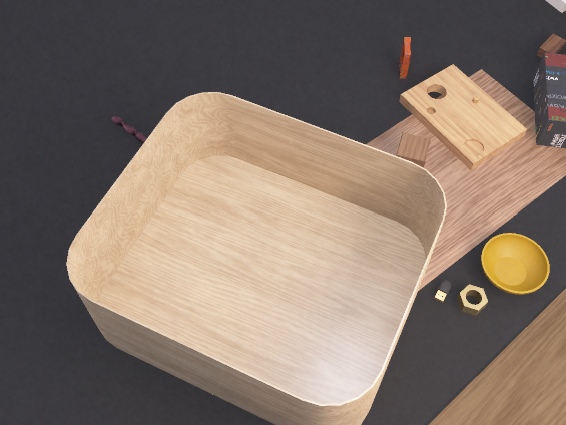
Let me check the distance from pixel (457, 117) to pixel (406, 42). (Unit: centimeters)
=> 14.5 cm
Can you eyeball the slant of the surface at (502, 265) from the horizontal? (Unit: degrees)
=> 1°
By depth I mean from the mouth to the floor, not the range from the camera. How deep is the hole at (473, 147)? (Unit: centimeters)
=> 0.4 cm
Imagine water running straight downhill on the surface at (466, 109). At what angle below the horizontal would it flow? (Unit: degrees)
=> 0°
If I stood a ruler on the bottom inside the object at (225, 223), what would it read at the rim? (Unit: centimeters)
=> 13.9 cm
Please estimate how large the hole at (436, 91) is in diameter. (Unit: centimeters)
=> 3.1 cm
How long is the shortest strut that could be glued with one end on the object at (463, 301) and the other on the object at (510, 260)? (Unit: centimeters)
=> 1.3 cm
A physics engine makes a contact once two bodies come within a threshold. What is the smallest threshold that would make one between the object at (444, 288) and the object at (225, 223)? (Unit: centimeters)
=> 2.2 cm
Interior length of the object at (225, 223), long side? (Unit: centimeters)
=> 37.0 cm
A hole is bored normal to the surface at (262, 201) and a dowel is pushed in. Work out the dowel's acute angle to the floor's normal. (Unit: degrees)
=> 0°
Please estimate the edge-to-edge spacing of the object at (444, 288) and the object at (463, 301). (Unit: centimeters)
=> 1.3 cm
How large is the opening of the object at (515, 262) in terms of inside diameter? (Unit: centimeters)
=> 8.3 cm
